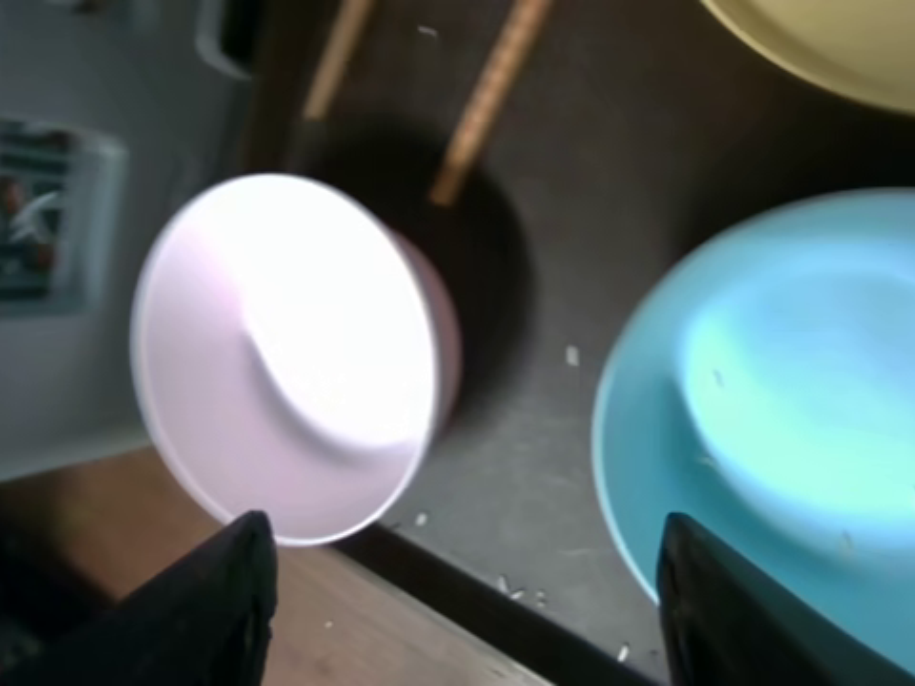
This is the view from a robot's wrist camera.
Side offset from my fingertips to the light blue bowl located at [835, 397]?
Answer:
It comes to 108 mm to the right.
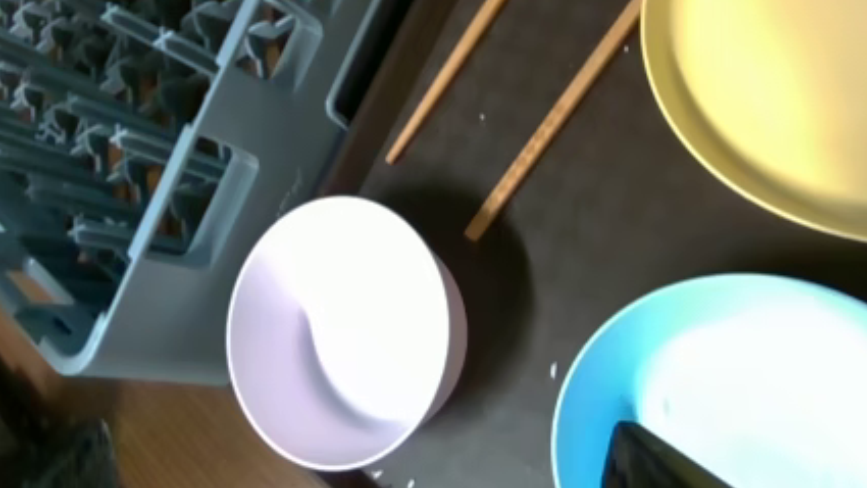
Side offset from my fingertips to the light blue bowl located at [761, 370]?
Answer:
It comes to 148 mm to the right.
